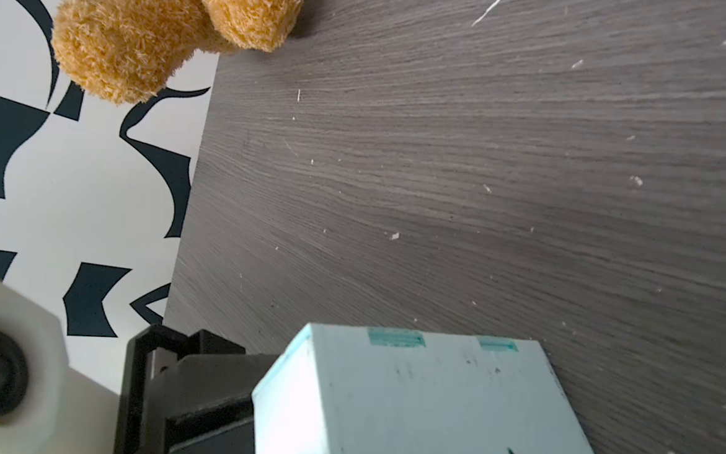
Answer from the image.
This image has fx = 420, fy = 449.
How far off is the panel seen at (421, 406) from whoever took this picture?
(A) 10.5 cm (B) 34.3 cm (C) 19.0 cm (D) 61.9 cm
(A) 10.5 cm
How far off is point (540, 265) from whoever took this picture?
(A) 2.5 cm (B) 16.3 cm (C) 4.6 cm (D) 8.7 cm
(B) 16.3 cm
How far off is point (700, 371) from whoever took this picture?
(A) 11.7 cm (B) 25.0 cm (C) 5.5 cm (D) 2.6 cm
(A) 11.7 cm
